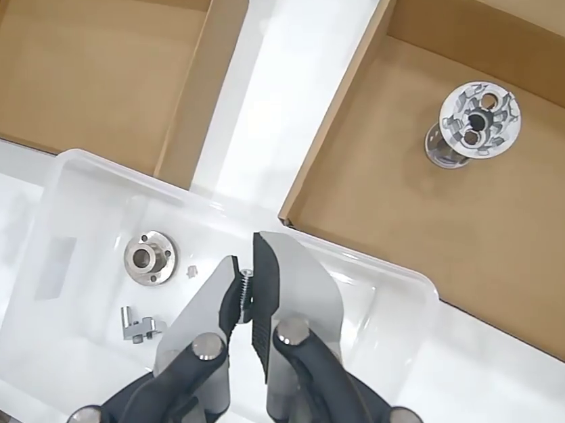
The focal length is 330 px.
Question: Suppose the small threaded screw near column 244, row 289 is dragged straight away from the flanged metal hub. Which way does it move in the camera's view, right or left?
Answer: right

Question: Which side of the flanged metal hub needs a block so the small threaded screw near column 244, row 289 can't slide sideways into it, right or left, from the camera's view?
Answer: right

